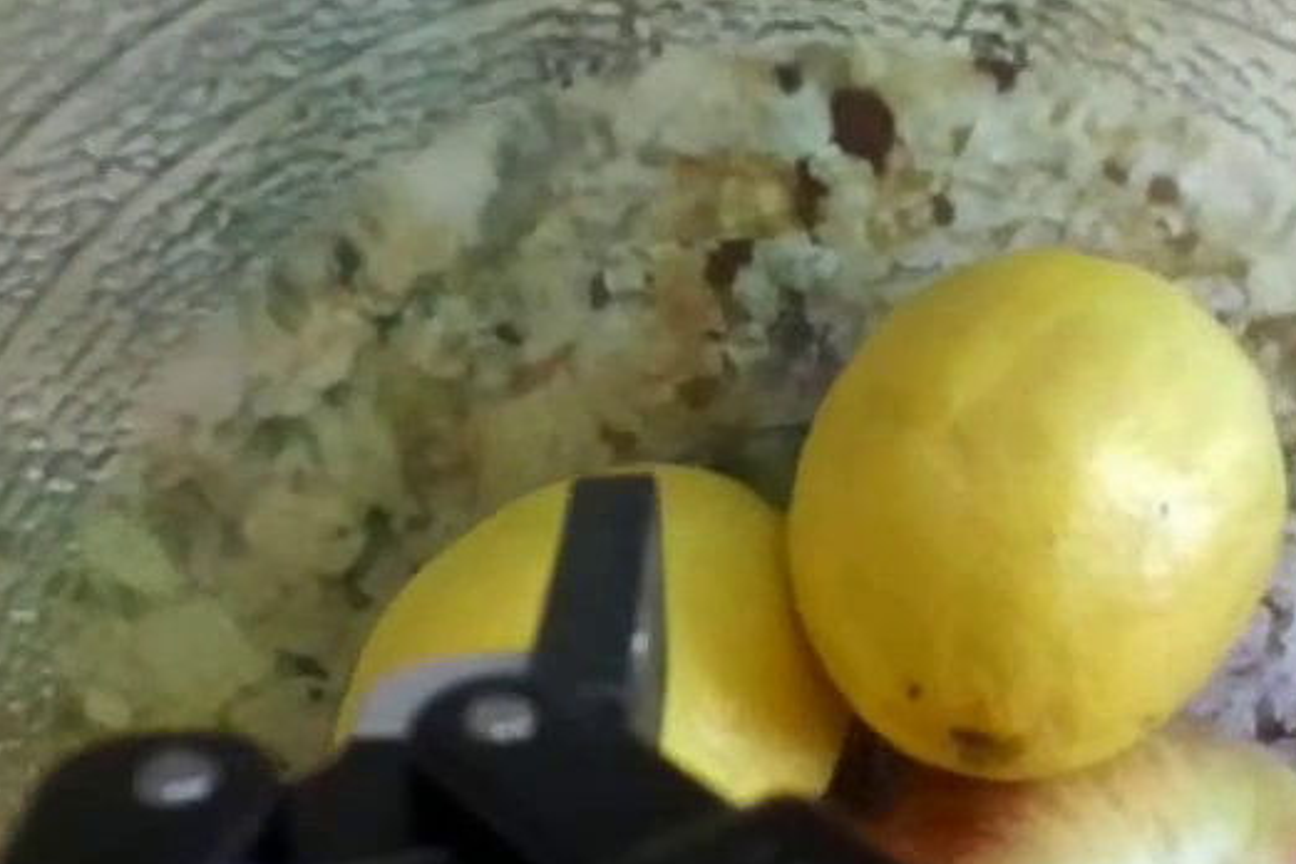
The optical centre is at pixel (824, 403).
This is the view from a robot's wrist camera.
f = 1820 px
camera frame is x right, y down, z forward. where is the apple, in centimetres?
(4.2, 5.2, 21.4)
